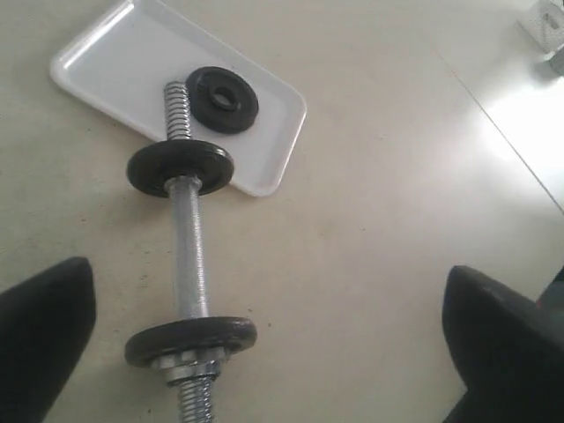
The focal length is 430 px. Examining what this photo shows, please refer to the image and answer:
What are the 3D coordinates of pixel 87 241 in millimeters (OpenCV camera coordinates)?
(-158, 40, 357)

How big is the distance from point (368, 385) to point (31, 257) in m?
0.31

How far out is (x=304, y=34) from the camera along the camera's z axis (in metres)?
0.65

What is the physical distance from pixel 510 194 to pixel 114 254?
0.60m

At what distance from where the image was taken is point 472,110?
77.2 cm

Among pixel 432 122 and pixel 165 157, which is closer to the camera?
pixel 165 157

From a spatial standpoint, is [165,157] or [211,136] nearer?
[165,157]

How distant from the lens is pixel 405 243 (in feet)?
1.72

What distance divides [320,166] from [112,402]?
327 mm

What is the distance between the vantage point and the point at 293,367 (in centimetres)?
38.2

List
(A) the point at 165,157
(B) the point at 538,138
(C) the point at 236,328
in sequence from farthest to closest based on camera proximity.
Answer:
(B) the point at 538,138
(A) the point at 165,157
(C) the point at 236,328

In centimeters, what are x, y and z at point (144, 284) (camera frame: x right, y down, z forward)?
(-11.3, 7.6, 36.1)

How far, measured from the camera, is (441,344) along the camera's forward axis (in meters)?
0.47

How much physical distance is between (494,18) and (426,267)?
2.705 ft

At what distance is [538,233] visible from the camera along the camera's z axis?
0.67 meters

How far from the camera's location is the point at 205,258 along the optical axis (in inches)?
15.69

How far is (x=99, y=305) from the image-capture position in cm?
33.7

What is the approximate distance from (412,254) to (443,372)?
0.13m

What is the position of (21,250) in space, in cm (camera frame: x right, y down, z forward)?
(-19.5, 4.4, 33.1)

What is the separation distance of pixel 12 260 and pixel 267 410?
0.23 metres

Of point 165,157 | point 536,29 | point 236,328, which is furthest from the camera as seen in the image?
point 536,29

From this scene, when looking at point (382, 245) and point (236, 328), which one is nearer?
point (236, 328)

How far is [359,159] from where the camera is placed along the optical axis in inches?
22.14
